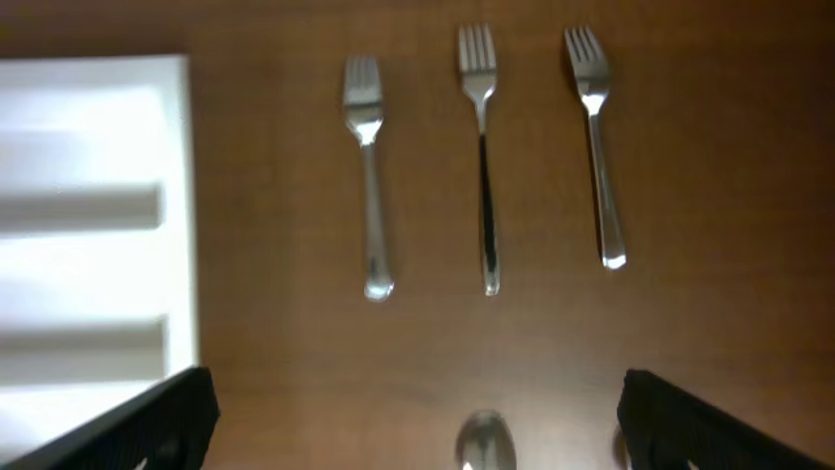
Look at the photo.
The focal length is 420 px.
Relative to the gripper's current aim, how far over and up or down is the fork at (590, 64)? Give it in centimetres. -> To point right at the fork at (590, 64), I need to shift 13.4 centimetres right and 5.5 centimetres up.
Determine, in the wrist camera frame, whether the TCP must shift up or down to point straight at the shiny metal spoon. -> Aiming the end effector at the shiny metal spoon requires, in the camera image, a move down.
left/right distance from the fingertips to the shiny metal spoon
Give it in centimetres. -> Compared with the fingertips, the shiny metal spoon sits off to the side by 5.3 centimetres right.
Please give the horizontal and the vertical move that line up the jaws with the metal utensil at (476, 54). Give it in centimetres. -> Depth aside, aligning with the metal utensil at (476, 54) needs a move of 4.7 centimetres right and 6.2 centimetres up.
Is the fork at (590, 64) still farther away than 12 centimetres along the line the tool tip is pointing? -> yes
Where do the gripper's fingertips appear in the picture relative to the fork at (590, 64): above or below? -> In the picture, the gripper's fingertips are below the fork at (590, 64).
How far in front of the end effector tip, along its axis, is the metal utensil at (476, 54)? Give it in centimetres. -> Along the gripper's pointing direction, the metal utensil at (476, 54) lies ahead of the fingertips by 28.2 centimetres.
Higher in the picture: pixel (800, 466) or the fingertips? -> The fingertips are higher in the picture.
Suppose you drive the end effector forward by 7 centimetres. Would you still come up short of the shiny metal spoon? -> yes
